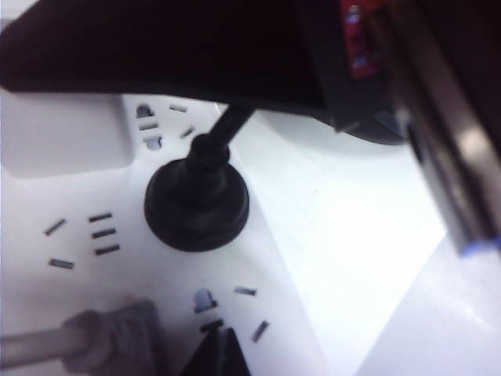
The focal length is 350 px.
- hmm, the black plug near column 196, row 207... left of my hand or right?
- left
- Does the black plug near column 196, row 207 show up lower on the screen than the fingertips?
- no
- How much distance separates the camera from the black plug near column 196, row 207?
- roughly 12.3 centimeters
